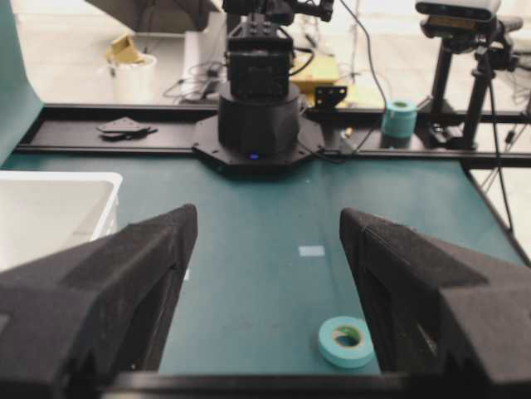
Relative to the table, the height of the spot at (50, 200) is 3.9 inches.
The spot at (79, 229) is 2.5 inches above the table.
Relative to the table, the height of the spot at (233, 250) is 0.0 inches.
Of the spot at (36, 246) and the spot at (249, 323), the spot at (36, 246) is higher.
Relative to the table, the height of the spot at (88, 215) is 3.2 inches.
